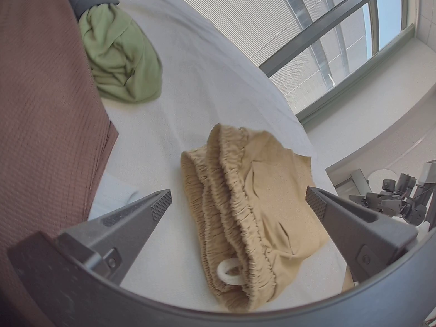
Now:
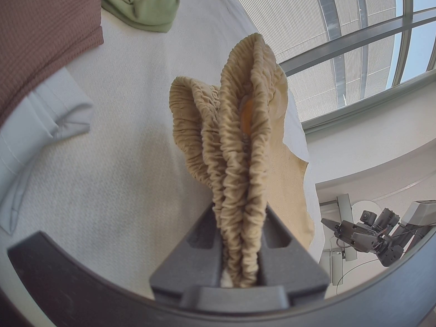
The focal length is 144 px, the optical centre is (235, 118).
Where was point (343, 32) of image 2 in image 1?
[312, 16]
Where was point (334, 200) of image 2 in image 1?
[348, 178]
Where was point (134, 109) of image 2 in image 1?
[163, 177]
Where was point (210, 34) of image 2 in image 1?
[194, 74]
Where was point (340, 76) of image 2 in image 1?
[321, 58]
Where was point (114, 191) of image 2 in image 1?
[173, 239]
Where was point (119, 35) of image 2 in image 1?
[126, 119]
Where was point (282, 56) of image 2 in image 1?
[261, 55]
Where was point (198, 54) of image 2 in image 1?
[190, 102]
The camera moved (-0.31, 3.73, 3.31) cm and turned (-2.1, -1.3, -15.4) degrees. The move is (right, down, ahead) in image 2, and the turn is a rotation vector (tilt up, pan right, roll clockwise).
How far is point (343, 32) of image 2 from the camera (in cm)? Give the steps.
In image 1: (312, 16)
Lens distortion: too large to triangulate
Estimated depth ≈ 104.5 cm
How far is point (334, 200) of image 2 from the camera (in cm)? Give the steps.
In image 1: (348, 178)
Lens distortion: too large to triangulate
Estimated depth ≈ 182.1 cm
